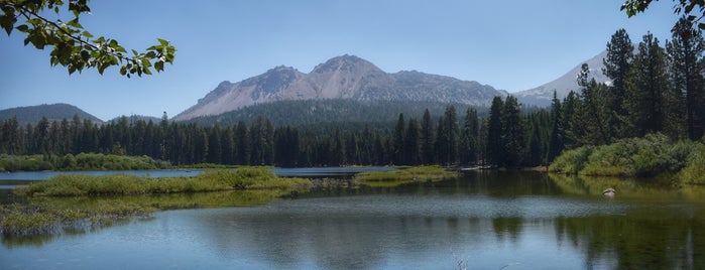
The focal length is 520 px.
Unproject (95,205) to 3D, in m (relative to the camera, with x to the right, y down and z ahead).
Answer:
(-17.10, 4.66, 34.47)

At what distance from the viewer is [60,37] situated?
4863mm

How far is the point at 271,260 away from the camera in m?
17.2

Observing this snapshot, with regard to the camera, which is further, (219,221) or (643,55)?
(643,55)

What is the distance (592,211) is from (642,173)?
124 feet

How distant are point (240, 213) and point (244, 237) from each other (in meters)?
9.20

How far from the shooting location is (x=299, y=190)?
1983 inches

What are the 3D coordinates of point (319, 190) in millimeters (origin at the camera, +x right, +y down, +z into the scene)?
(-3201, 5383, 49844)

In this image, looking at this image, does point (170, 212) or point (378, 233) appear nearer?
point (378, 233)

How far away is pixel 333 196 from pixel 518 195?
48.7 feet

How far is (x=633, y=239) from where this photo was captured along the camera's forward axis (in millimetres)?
20016

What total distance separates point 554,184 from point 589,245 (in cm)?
3695

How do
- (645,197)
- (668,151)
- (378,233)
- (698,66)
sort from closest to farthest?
(378,233) < (645,197) < (668,151) < (698,66)

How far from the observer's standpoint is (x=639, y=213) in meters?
28.1

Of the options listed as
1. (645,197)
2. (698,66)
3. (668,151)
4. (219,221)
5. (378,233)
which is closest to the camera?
(378,233)

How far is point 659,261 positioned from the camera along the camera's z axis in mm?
15945

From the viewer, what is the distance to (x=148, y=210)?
31.2m

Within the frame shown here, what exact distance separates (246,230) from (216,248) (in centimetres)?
424

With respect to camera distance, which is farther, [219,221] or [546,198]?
[546,198]

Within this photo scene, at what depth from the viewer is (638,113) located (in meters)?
72.8

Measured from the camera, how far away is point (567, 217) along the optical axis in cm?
2733

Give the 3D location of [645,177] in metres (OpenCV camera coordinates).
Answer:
(34.29, 5.01, 60.56)

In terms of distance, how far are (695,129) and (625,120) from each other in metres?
9.04
